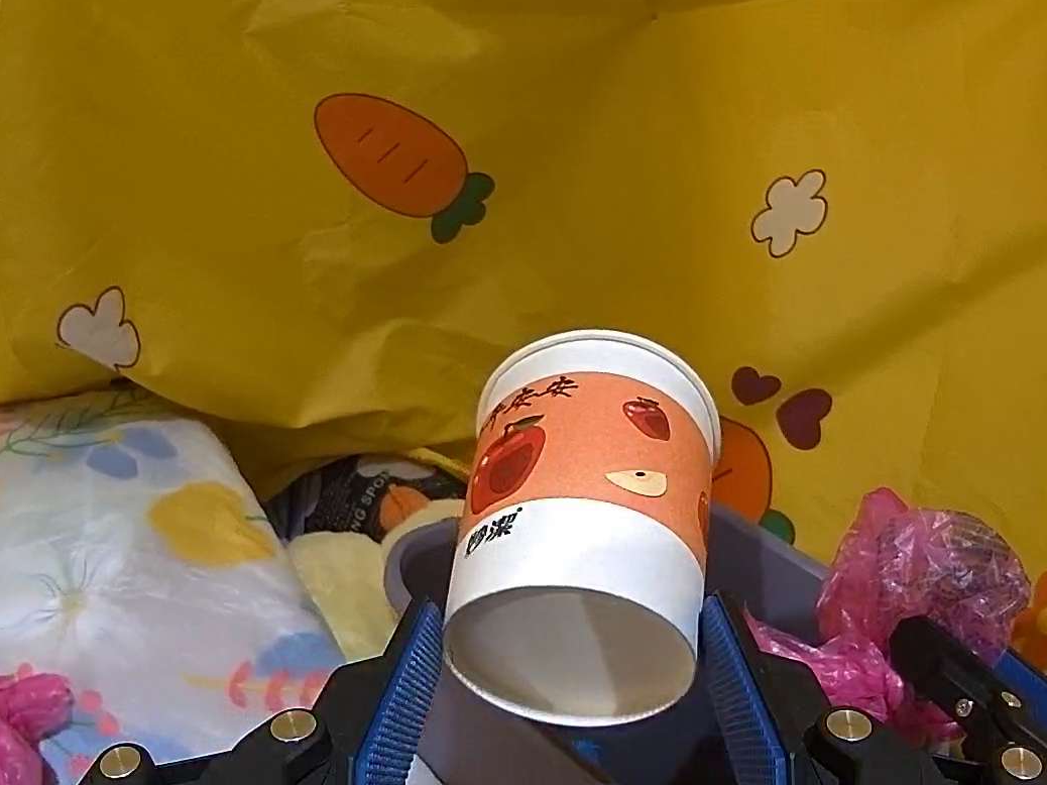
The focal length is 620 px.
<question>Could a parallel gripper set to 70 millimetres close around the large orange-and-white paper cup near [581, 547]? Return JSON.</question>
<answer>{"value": true}</answer>
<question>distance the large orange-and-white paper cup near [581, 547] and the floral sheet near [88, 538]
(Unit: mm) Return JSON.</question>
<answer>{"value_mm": 298}</answer>
